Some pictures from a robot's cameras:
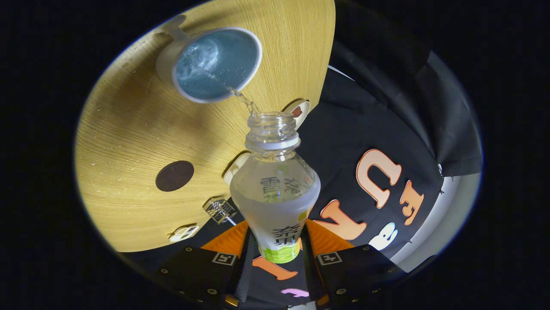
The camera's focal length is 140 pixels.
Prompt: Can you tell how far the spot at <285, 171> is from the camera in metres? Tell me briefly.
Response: Looks like 0.080 meters.

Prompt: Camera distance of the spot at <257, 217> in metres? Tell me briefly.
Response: Somewhere near 0.080 meters.

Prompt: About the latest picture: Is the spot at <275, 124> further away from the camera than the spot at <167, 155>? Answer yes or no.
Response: No.

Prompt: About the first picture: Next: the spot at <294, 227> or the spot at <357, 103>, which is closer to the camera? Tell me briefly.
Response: The spot at <294, 227> is closest.

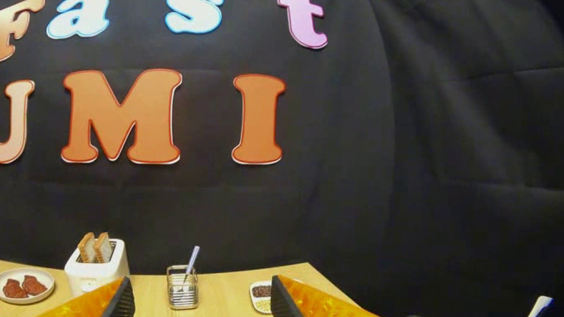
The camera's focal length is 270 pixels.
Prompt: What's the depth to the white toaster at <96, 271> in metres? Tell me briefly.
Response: I'd say 0.373 meters.

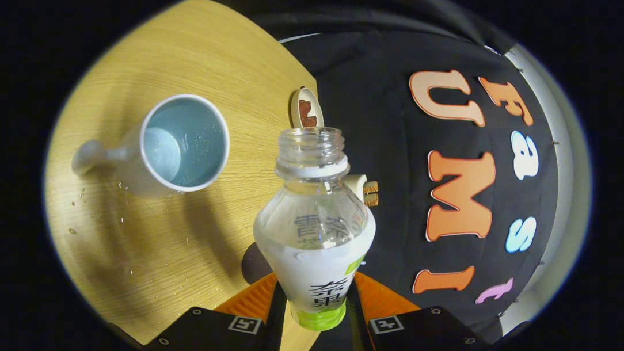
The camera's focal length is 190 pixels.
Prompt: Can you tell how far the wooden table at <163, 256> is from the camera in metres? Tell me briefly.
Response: That's 0.154 meters.

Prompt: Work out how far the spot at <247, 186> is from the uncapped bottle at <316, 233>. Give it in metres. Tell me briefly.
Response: 0.284 meters

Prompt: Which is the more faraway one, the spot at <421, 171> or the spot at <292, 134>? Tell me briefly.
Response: Probably the spot at <421, 171>.

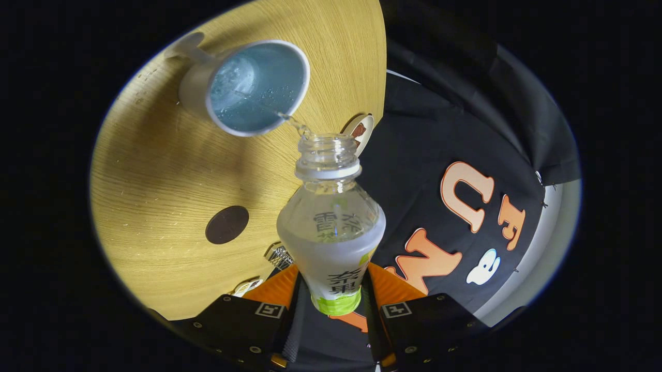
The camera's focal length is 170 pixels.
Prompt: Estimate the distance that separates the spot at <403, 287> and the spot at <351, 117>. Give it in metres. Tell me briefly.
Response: ~0.498 meters

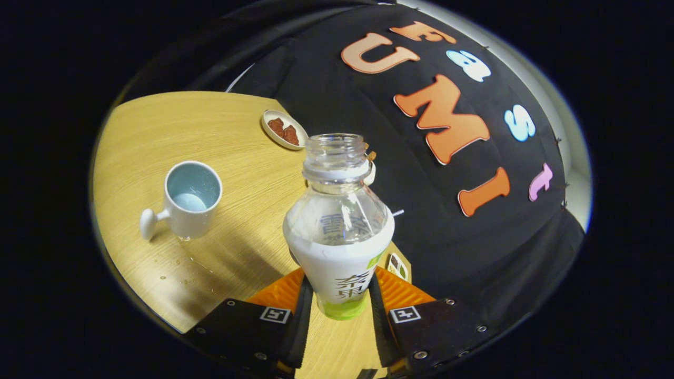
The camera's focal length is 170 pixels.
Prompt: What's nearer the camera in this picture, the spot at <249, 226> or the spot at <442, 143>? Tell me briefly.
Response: The spot at <249, 226>, it seems.

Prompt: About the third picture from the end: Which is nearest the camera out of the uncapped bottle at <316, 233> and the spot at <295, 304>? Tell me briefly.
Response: The nearer one is the uncapped bottle at <316, 233>.

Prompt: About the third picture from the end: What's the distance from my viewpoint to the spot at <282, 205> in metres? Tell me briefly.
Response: 0.082 meters or so.

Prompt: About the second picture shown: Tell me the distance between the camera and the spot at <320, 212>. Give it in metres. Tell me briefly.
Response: Maybe 0.829 meters.

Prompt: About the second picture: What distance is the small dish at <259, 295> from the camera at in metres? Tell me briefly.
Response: 0.565 meters.

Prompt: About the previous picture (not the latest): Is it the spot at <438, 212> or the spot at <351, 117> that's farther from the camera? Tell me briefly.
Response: The spot at <438, 212> is further.

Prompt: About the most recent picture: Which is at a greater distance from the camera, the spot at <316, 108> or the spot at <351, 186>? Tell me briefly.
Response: It's the spot at <316, 108>.

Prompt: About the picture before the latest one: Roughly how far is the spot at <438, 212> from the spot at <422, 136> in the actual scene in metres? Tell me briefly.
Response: I'd say 0.392 meters.

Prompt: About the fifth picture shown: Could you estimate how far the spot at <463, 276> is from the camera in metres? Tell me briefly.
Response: Looks like 0.681 meters.

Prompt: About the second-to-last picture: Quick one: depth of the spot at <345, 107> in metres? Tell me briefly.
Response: The spot at <345, 107> sits about 0.396 meters away.

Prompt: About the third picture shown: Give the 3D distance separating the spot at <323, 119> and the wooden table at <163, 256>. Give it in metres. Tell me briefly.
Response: 0.675 meters or so.

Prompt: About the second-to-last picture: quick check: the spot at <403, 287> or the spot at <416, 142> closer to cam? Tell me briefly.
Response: Pretty sure it's the spot at <403, 287>.

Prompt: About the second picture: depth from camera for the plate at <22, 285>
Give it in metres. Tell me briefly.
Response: Roughly 0.368 meters.

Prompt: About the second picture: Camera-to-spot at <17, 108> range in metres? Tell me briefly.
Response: I'd estimate 0.506 meters.

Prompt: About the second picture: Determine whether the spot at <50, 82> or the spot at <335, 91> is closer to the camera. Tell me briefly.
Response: The closer one is the spot at <50, 82>.

